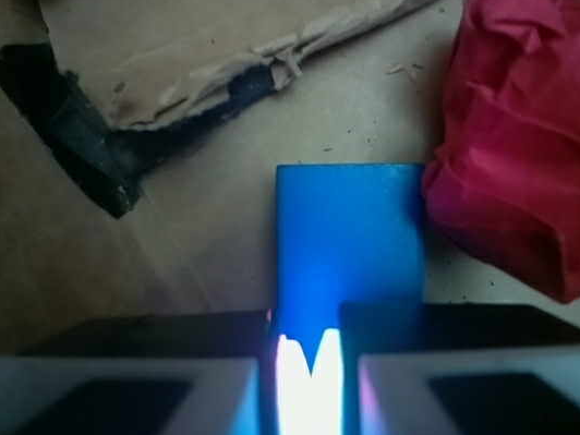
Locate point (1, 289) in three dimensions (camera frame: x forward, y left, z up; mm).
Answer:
(69, 58, -14)

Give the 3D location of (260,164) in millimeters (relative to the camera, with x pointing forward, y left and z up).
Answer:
(91, 8, 13)

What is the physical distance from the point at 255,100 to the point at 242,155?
1.4 centimetres

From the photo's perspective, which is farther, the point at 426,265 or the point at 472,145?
the point at 426,265

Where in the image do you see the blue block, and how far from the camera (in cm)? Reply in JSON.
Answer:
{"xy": [348, 233], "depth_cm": 7.3}

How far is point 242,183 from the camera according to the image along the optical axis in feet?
0.301

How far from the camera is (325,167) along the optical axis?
7.3cm

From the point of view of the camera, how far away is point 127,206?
0.094 m

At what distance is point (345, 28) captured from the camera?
0.249ft

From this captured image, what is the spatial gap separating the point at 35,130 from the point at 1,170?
1.4cm

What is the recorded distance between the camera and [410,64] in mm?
85

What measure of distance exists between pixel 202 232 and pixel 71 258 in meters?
0.031

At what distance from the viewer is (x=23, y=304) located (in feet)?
0.232

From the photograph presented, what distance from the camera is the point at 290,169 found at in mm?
74

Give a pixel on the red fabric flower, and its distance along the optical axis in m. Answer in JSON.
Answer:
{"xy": [552, 127], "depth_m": 0.043}

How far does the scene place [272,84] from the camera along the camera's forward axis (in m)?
0.084

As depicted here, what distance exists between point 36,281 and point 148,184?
0.112 feet
